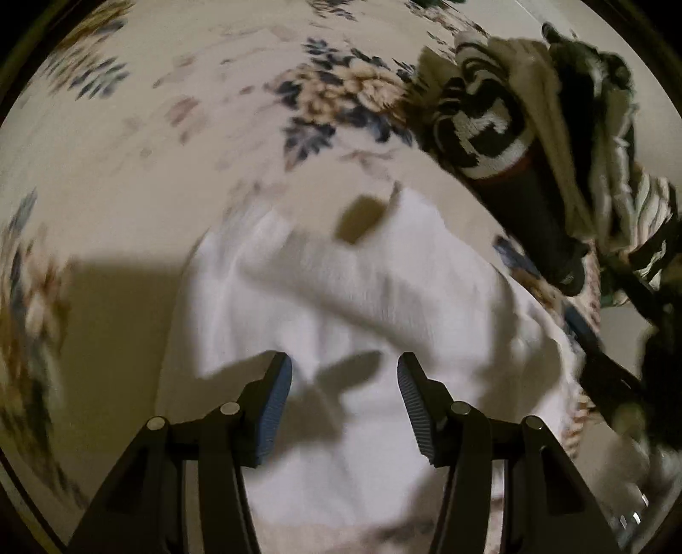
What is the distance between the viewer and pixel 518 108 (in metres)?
0.147

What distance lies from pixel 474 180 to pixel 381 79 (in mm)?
140

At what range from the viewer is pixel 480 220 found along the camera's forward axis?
0.711 feet

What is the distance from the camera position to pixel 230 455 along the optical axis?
2.09 inches

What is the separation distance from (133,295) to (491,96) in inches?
11.47

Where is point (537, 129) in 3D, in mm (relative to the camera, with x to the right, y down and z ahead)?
(176, -142, 154)

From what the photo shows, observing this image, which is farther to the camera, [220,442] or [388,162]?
[388,162]

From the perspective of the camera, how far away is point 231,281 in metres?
0.127

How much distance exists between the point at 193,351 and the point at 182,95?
18.1 cm

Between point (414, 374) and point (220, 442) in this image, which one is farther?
point (414, 374)

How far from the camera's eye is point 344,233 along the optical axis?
161 millimetres

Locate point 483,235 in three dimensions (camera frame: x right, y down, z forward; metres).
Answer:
(0.129, -0.047, 0.214)

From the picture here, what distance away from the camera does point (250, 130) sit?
0.144 metres

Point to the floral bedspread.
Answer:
(128, 128)

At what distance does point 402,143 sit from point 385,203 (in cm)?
6.8

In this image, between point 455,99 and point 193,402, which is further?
point 455,99

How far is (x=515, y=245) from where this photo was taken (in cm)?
23.9

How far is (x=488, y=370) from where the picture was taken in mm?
179
